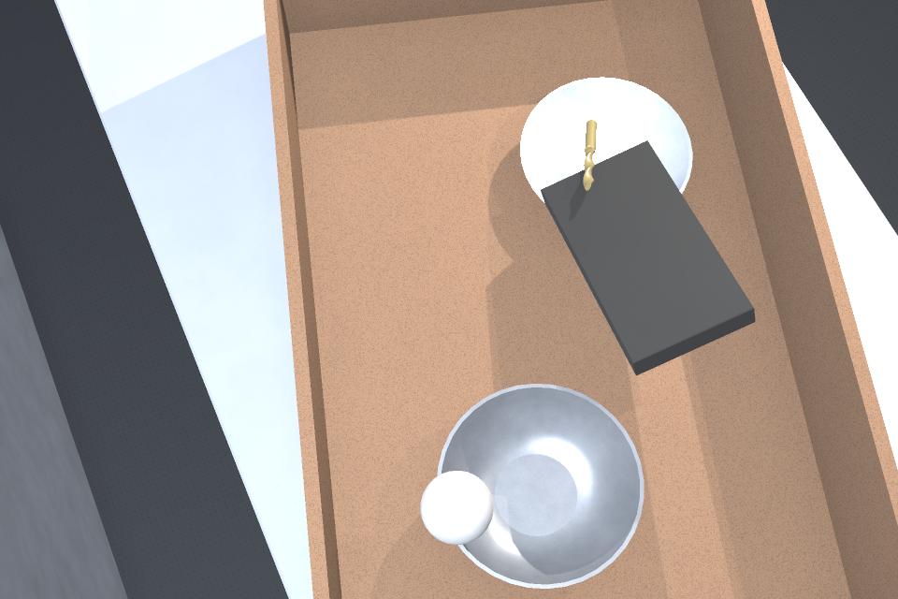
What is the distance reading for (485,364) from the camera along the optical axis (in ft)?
3.000

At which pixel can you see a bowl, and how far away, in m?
(548, 484), 0.874 m

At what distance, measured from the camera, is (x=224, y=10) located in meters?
1.044

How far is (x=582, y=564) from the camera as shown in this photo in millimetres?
828

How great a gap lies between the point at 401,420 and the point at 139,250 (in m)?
1.087

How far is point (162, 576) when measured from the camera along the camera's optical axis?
5.458ft

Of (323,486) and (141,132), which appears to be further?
(141,132)

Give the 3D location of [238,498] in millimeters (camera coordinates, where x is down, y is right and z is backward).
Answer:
(301, -318, -1707)

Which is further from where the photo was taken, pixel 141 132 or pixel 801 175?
pixel 141 132

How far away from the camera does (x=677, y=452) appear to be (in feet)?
2.914

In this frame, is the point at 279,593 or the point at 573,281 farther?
the point at 279,593

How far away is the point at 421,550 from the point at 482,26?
0.479 meters

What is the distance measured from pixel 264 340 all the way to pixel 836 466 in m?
0.458

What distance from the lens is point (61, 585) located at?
4.345 ft

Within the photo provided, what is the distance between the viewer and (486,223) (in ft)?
3.155

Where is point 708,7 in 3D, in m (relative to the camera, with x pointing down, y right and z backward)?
(-0.263, 0.235, -1.020)

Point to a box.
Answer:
[646,258]

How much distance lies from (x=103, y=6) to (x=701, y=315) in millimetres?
621

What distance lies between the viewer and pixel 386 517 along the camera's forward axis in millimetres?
868
